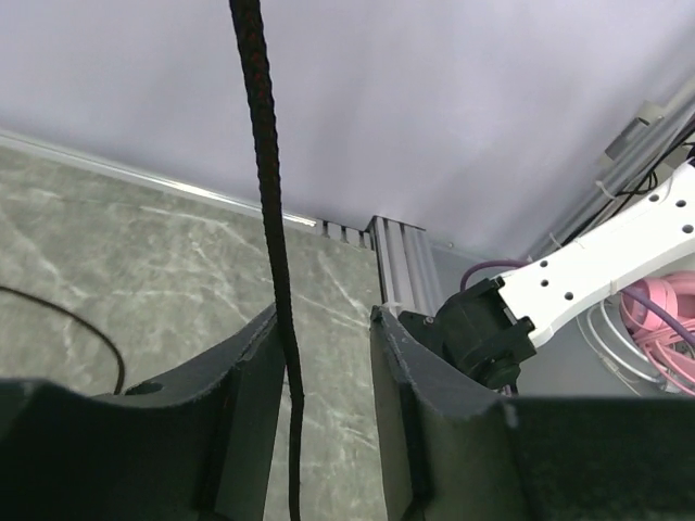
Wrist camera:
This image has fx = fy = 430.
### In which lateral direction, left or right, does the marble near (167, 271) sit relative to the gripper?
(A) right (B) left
B

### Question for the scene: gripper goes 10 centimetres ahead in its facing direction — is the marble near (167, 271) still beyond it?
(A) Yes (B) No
A

